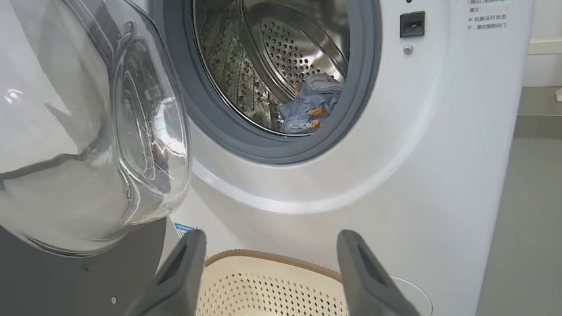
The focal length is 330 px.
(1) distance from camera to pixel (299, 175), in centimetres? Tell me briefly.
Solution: Maybe 47.1 centimetres.
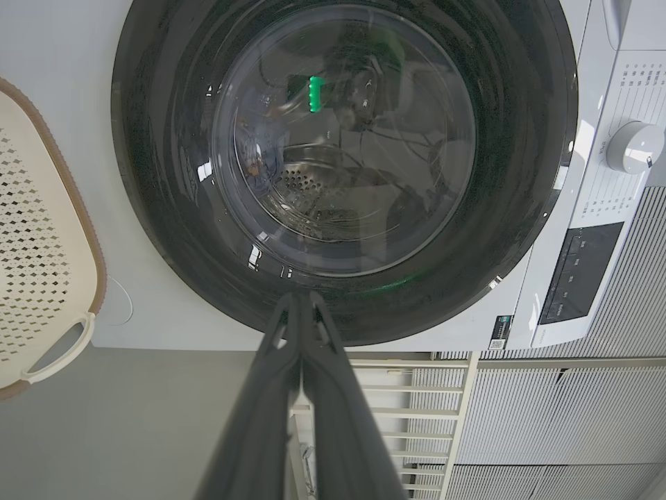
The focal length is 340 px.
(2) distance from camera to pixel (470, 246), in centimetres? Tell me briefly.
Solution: Maybe 37.6 centimetres.
